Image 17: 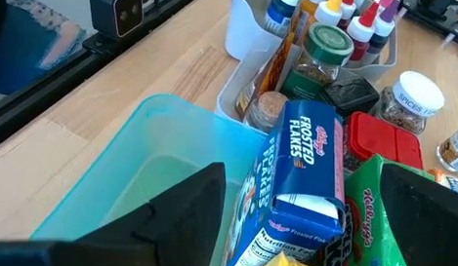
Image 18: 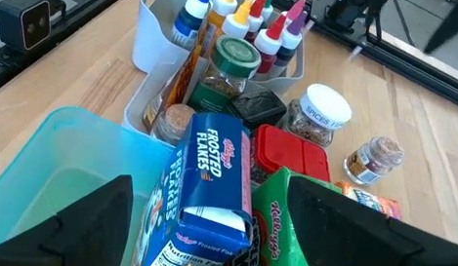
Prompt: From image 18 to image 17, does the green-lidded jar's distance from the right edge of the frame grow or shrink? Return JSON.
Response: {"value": "shrink"}

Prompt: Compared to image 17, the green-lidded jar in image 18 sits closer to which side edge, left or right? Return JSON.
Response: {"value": "left"}

